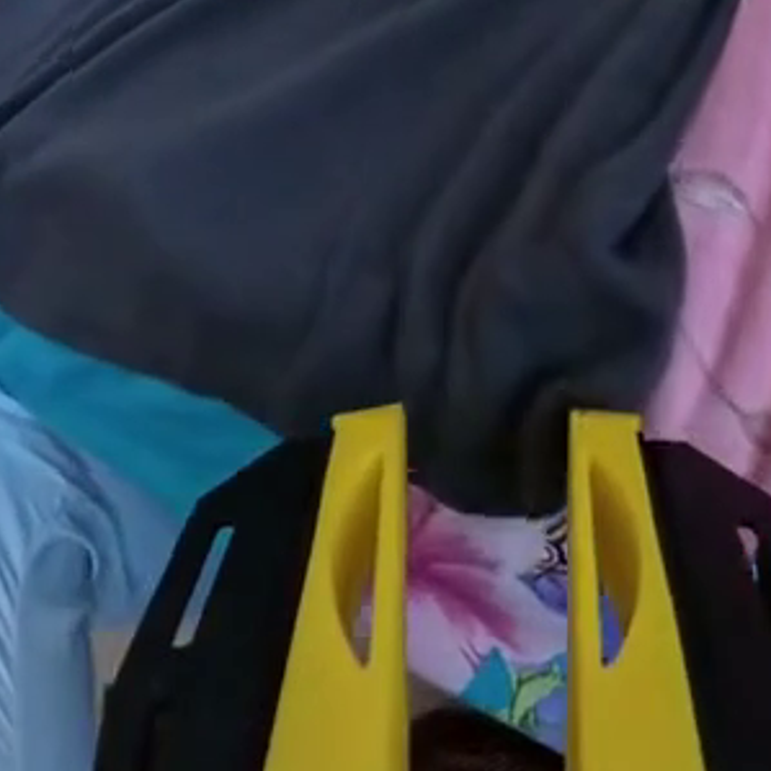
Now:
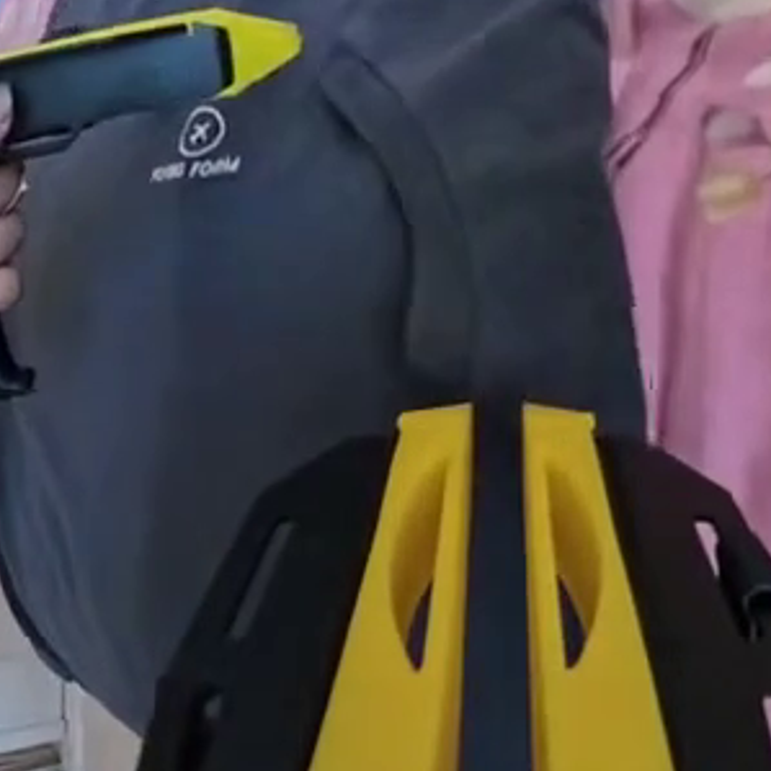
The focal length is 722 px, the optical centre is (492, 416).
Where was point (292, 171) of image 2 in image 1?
out of view
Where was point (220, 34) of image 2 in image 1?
moved
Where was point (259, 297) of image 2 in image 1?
out of view
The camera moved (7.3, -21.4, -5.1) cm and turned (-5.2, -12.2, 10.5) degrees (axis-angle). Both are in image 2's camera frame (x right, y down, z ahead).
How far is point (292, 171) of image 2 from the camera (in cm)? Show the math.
In image 1: out of view, so can't triangulate
Estimated depth ~ 27.1 cm
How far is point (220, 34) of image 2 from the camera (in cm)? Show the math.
In image 1: it moved, so can't triangulate
Estimated depth ~ 20.0 cm
